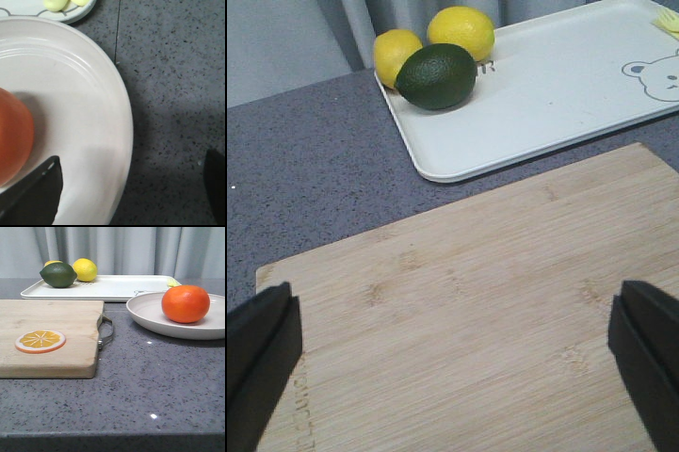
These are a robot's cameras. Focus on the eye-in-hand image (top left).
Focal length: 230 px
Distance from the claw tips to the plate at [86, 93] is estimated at 8.1 centimetres.
